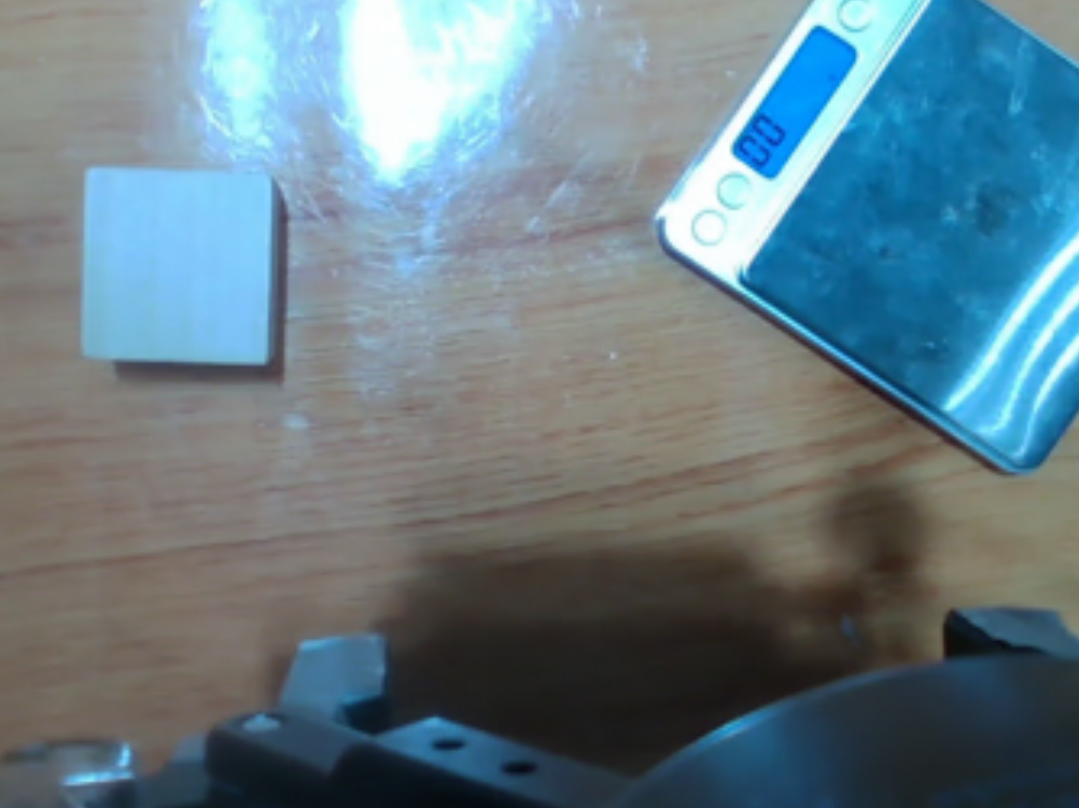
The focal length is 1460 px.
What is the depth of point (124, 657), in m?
0.429
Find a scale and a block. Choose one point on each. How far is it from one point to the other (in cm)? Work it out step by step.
Scale: pixel (938, 202), depth ≈ 40.9 cm
Block: pixel (182, 224), depth ≈ 37.9 cm
Offset in the image plane ≈ 20.7 cm
Depth offset = 40.9 − 37.9 = 3.0 cm
Straight-line distance = √(offset in the image plane² + depth offset²) = √(20.7² + 3.0²) = 20.9 cm
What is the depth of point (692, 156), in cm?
42.4
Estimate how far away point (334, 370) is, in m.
0.427
